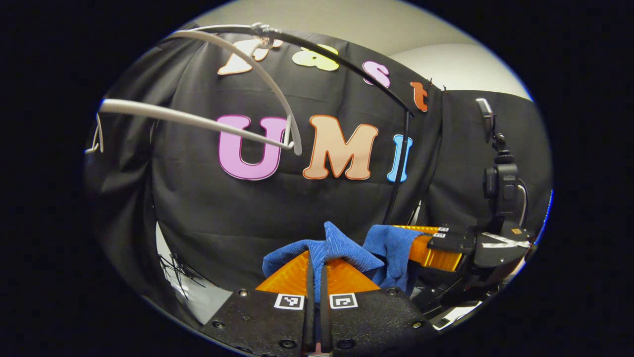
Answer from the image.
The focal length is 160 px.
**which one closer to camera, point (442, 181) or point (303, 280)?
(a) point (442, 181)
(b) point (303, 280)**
(b)

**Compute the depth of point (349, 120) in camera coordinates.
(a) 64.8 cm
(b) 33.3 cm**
(a)

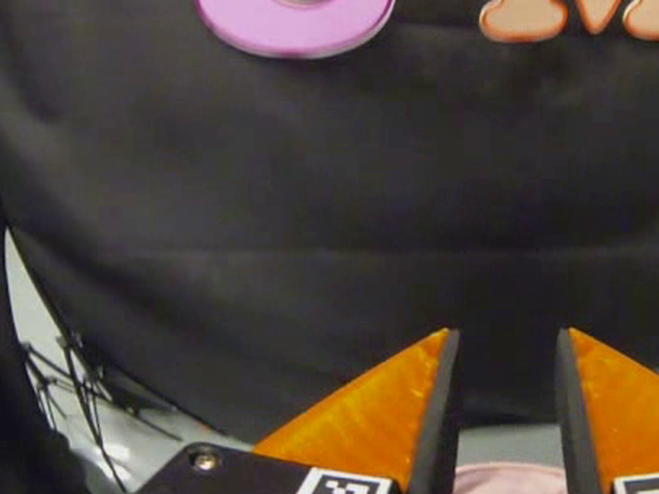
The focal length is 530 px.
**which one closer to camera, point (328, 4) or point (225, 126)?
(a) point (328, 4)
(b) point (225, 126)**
(a)

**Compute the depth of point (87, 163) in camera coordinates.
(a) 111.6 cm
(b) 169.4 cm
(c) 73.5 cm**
(c)

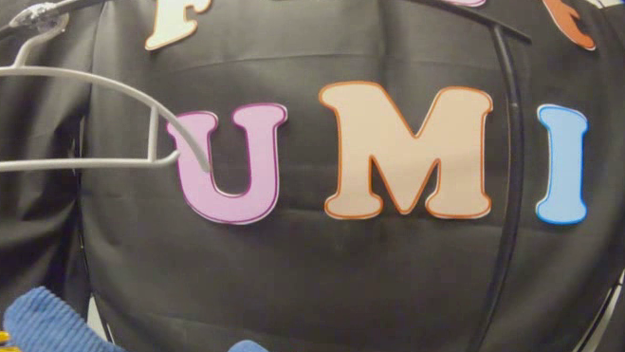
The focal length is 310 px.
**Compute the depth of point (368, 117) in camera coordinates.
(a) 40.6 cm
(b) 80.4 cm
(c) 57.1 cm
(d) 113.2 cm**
(c)

